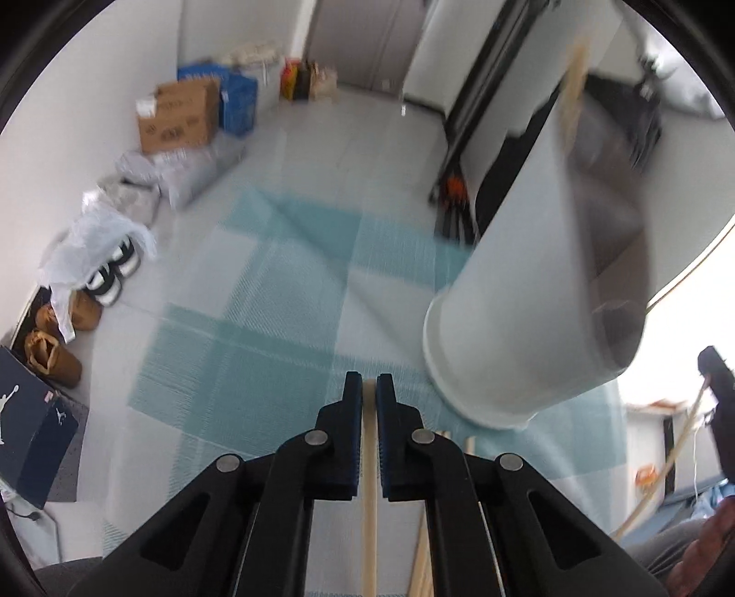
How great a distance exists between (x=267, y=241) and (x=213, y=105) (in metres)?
0.890

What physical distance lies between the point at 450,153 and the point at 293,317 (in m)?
0.986

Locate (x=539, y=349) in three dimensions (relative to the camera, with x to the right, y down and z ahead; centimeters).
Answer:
(7.2, 1.5, 10.1)

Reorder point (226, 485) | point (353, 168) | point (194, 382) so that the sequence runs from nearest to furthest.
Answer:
1. point (226, 485)
2. point (194, 382)
3. point (353, 168)

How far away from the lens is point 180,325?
0.507ft

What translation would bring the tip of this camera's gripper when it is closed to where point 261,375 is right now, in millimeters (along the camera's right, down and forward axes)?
(-62, 2, 26)

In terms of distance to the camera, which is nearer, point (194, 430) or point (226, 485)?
point (226, 485)

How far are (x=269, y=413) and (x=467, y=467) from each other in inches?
4.63

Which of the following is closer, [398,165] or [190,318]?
[190,318]

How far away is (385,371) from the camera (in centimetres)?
18.1

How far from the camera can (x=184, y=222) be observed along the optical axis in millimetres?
693

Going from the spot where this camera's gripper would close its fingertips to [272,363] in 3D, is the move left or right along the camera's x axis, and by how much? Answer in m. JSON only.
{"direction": "left", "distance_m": 0.056}

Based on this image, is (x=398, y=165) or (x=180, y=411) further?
(x=398, y=165)

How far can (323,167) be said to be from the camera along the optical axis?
0.991 m

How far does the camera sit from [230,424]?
13.7cm

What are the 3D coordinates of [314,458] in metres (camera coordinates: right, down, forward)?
(-0.014, 0.040, 0.070)

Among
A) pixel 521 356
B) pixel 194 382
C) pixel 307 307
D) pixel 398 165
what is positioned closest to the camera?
pixel 521 356

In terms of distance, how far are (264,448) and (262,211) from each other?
0.612ft

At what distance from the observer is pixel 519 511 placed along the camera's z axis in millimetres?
47

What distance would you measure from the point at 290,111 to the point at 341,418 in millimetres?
1667

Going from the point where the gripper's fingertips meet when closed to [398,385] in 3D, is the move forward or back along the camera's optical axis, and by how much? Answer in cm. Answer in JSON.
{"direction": "forward", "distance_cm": 4.8}

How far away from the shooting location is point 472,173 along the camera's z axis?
1.050 meters

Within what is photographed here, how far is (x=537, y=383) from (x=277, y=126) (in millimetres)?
1466

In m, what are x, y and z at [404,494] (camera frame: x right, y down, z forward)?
(0.010, 0.049, 0.064)

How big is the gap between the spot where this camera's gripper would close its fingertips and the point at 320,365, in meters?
0.049

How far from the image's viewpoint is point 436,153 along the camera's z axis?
1356 mm

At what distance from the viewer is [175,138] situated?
63.3 cm
